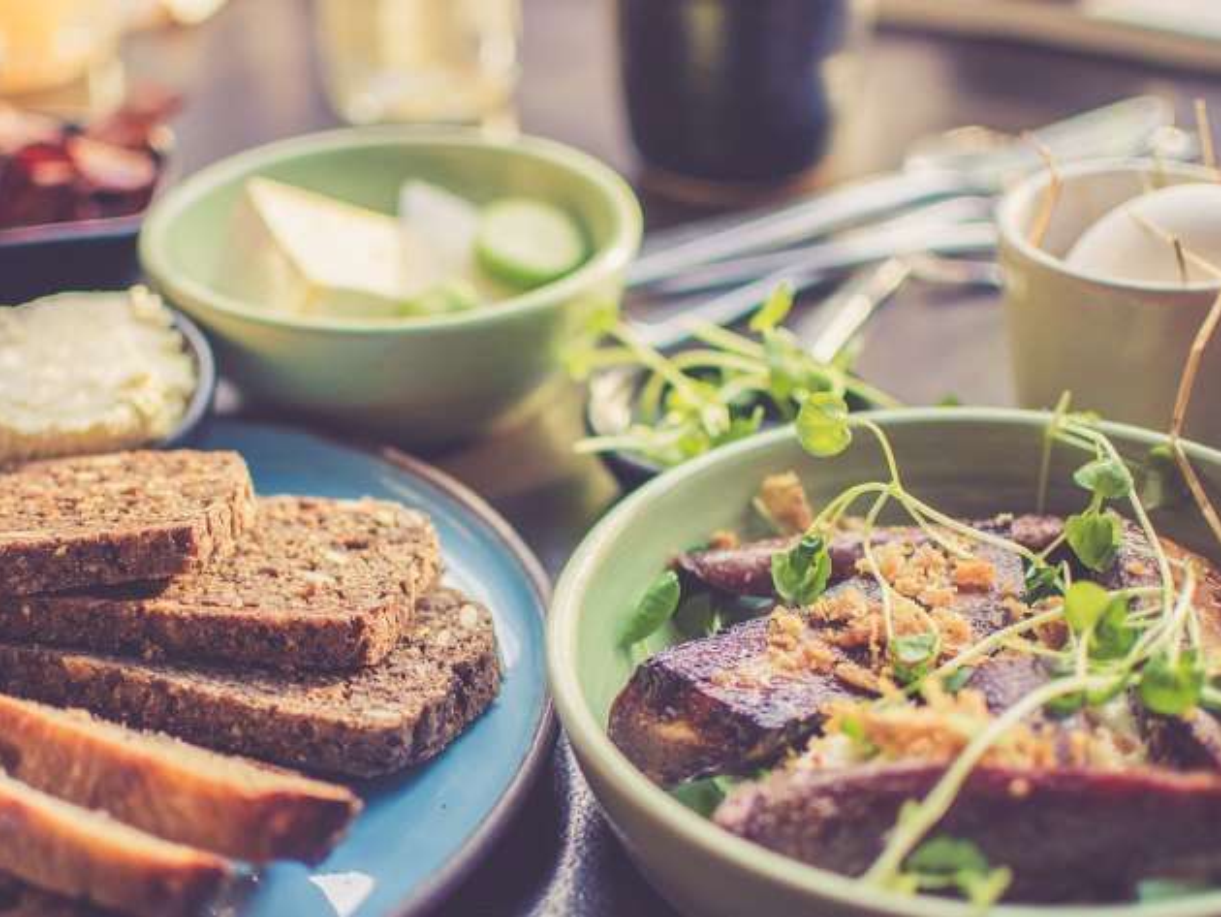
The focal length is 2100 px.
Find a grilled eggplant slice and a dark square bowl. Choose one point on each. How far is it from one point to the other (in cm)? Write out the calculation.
Grilled eggplant slice: at (768, 681), depth ≈ 42.3 cm
Dark square bowl: at (0, 260), depth ≈ 59.0 cm
Difference across the image ≈ 21.8 cm
Depth difference = 59.0 - 42.3 = 16.7 cm
Straight-line distance = √(difference across the image² + depth difference²) = √(21.8² + 16.7²) = 27.5 cm
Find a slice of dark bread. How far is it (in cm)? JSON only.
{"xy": [289, 700], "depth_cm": 45.4}
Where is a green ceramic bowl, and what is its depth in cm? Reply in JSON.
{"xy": [398, 349], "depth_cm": 53.6}
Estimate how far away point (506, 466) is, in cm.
56.9
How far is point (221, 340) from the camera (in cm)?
55.6
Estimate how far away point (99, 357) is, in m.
0.545
